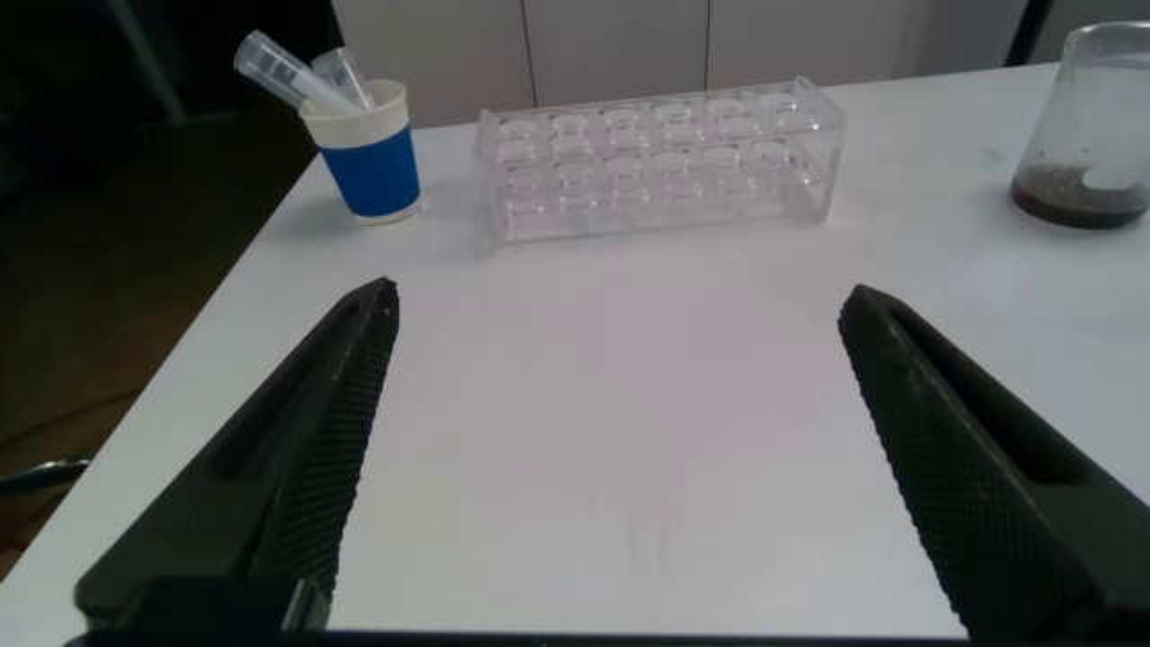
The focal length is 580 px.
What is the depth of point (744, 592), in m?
0.222
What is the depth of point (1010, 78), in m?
0.554
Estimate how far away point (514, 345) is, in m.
0.341
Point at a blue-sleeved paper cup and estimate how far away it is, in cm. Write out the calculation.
Location: (365, 141)
Opposite edges: (357, 115), (393, 220)
Apparent size = sqrt((393 - 357)**2 + (220 - 115)**2) = 111 px
Physical size ~ 8.5 cm
Distance from the camera = focal length * physical size / apparent size = 580 * 8.5 / 111 = 44.4 cm
